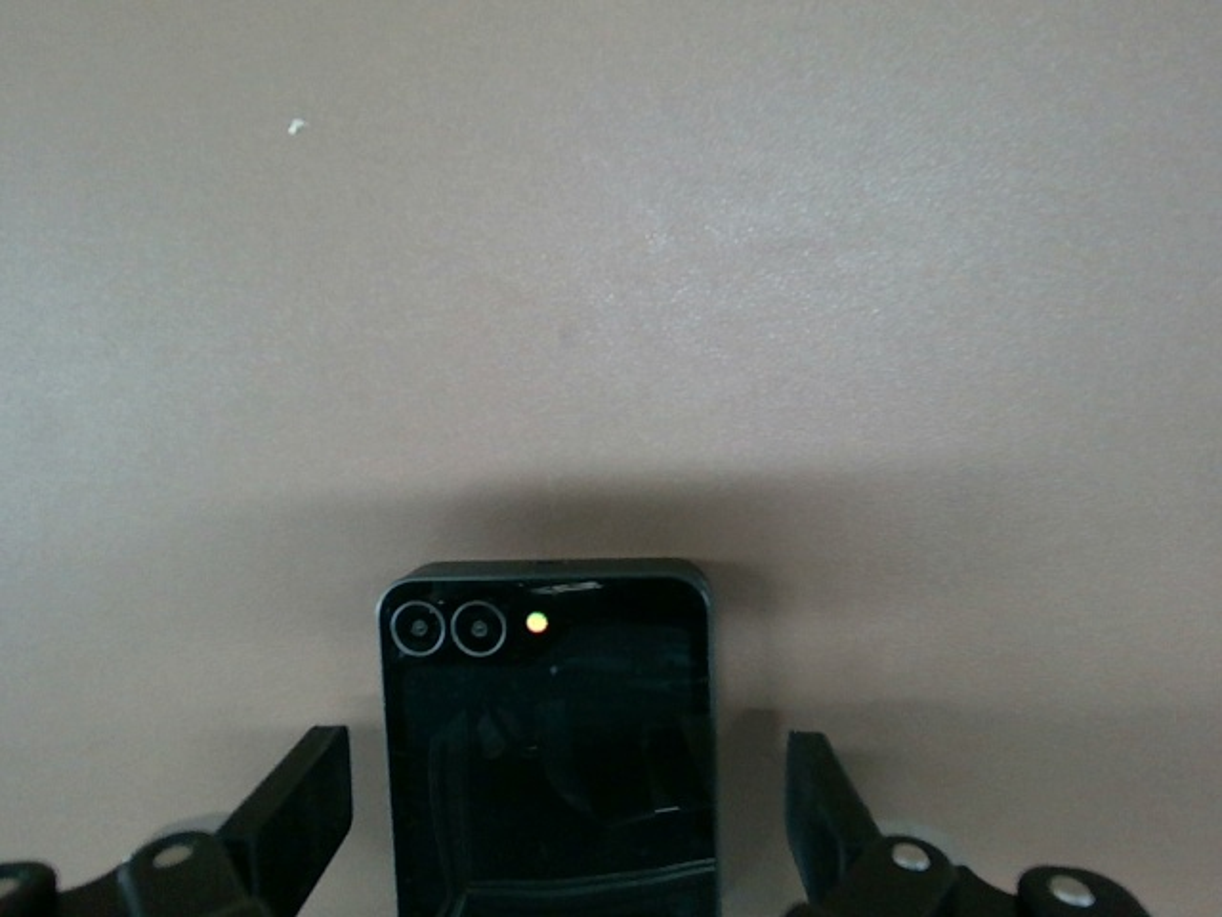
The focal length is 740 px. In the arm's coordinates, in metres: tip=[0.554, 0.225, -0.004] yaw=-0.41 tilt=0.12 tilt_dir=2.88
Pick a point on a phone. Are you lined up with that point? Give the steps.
Phone: at (548, 682)
Going straight down, the gripper lands at: (570, 746)
Gap right in the image ~ -0.002 m
Gap up in the image ~ 0.020 m
Image right, in the arm's axes = (cos(yaw), sin(yaw)) = (cos(-0.41), sin(-0.41)) = (0.917, -0.399)
Image up, in the arm's axes = (-sin(yaw), cos(yaw)) = (0.399, 0.917)
Move = gap right * image right + gap up * image up = -0.002 * (0.917, -0.399) + 0.020 * (0.399, 0.917) = (0.006, 0.019) m
Goal = tip + move = (0.554, 0.225) + (0.006, 0.019) = (0.560, 0.244) m
Length of the move = sqrt(0.006**2 + 0.019**2) = 0.01992 m
Lined up (within 0.02 m)? 0.01992 < 0.02, so yes
